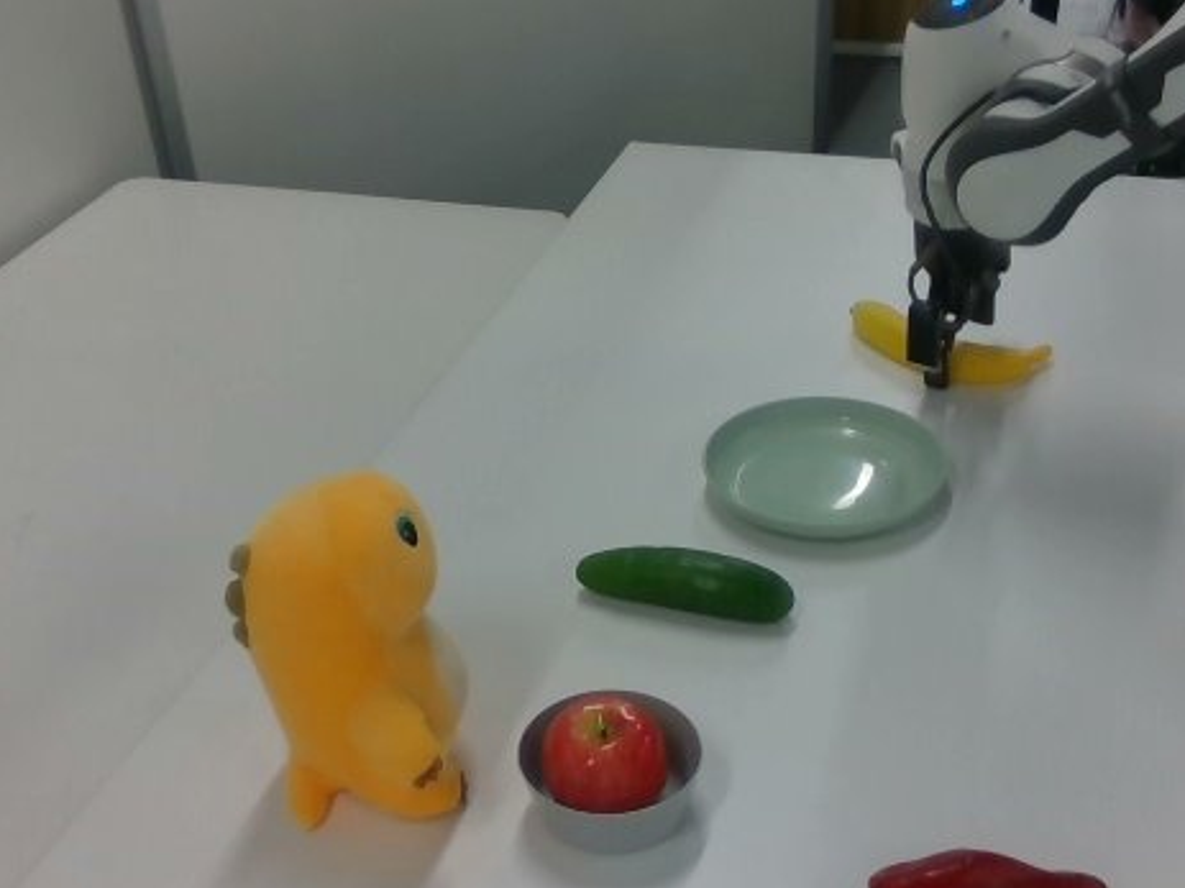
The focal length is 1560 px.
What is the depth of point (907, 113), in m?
1.233
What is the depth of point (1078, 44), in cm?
116.2
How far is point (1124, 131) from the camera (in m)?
1.053
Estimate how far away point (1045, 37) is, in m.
1.162
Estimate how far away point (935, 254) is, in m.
1.318
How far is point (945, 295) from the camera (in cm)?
133.9
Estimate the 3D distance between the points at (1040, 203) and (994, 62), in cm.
13.4
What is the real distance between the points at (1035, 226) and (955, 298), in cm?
21.8
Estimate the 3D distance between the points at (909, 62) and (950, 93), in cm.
4.0
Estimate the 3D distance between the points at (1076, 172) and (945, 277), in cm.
24.4
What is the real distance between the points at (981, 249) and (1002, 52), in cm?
18.4
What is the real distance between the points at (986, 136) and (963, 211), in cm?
5.7
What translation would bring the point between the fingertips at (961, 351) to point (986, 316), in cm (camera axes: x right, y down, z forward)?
2.6, -3.4, 1.0
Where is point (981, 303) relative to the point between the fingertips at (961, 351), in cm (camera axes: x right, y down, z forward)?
2.0, -4.5, 0.3
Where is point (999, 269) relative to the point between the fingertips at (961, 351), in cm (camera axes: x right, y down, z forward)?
3.1, -7.3, -1.3
